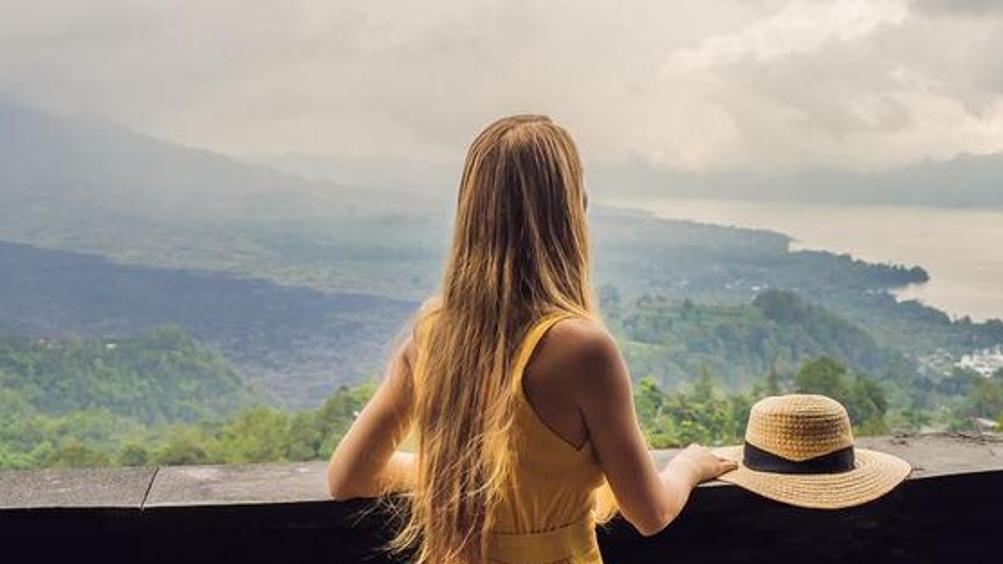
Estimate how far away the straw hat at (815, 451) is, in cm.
191.4
